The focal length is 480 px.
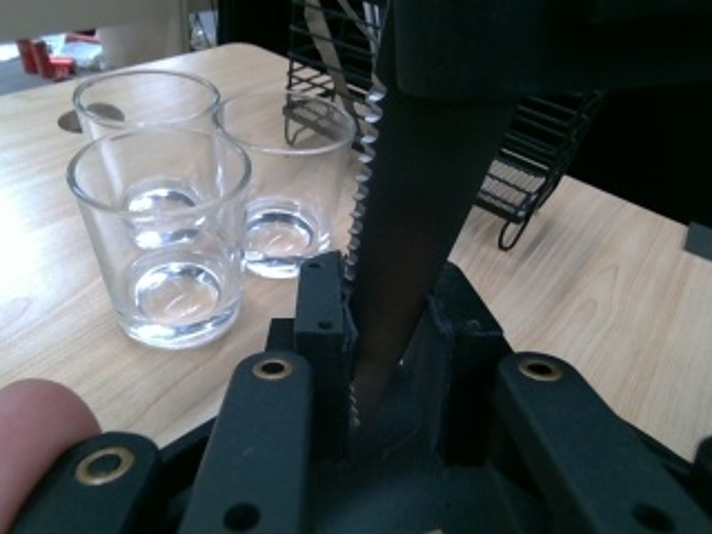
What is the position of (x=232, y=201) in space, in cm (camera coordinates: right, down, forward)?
(-4.9, -2.6, 19.1)

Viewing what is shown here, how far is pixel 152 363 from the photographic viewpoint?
224 millimetres

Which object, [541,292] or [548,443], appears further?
[541,292]

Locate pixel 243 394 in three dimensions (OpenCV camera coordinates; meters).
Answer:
(-0.015, 0.017, 0.064)

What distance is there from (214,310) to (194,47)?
198.4cm

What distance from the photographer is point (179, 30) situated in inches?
68.63

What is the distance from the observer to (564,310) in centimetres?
29.9

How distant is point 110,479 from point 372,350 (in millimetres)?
55

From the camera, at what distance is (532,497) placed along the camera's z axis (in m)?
0.07

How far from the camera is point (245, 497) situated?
0.05 metres

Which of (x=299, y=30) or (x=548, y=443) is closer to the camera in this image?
(x=548, y=443)

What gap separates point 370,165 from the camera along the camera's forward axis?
6.7cm

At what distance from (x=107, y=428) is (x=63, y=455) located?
162mm

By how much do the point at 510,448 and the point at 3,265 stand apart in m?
0.28

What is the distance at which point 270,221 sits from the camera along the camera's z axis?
0.25 m

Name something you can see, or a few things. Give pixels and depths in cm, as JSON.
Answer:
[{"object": "serrated knife", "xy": [408, 223], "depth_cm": 7.2}]

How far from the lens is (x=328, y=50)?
13.38 inches

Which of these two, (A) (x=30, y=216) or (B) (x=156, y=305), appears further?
(A) (x=30, y=216)
